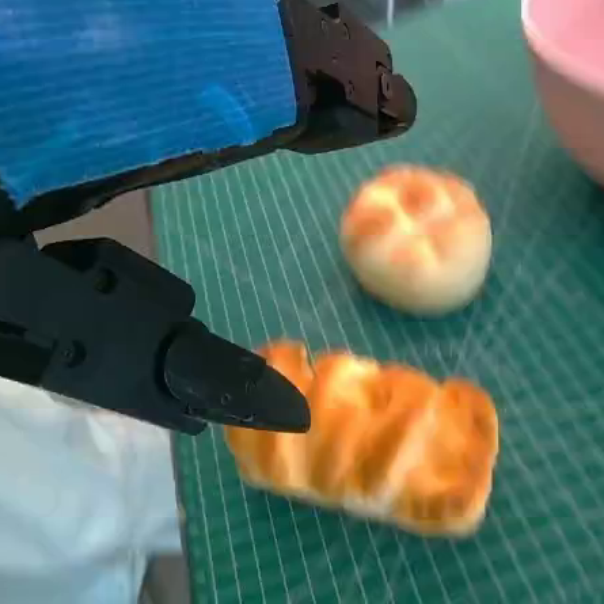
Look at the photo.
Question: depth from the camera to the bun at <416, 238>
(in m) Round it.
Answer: The bun at <416, 238> sits about 0.25m away.

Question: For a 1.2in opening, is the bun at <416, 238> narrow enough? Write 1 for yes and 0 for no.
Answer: 0

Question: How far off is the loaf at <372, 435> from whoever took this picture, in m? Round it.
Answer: It's about 0.19m away.

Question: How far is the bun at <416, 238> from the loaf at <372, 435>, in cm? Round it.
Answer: Around 10cm, point to point.

